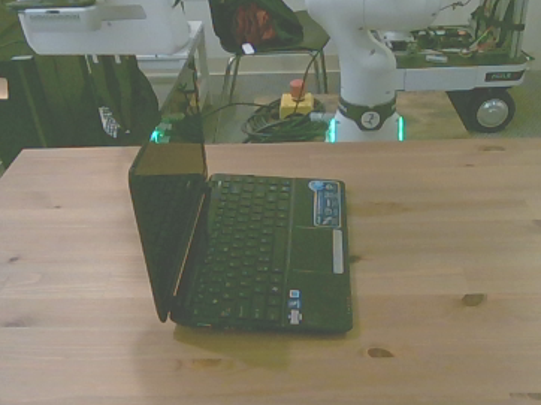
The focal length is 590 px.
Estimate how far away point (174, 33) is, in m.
0.621
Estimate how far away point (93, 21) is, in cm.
64.0
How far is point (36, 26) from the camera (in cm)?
67.0
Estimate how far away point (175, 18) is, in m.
0.623
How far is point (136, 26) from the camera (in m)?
0.624
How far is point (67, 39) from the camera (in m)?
0.664
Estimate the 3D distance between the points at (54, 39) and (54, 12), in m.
0.031
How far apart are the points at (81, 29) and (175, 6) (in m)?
0.114
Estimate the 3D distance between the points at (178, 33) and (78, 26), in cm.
11.7
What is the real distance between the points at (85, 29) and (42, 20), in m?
0.057
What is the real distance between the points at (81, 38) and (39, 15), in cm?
5.6
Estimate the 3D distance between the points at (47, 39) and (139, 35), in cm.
12.7
